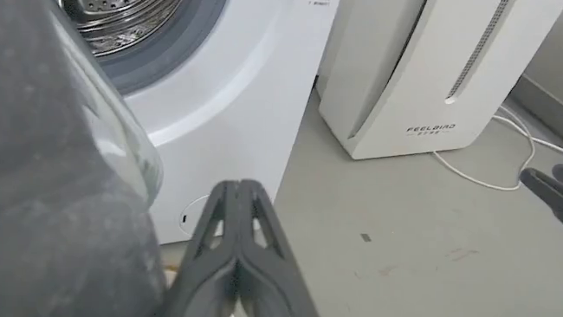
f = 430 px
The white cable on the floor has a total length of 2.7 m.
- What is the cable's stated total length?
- 2.7 m
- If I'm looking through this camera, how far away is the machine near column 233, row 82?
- Approximately 54.4 centimetres.
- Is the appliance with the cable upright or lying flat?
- Upright
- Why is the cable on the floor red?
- The cable on the floor is white, not red.
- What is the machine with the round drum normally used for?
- Washing or drying clothes
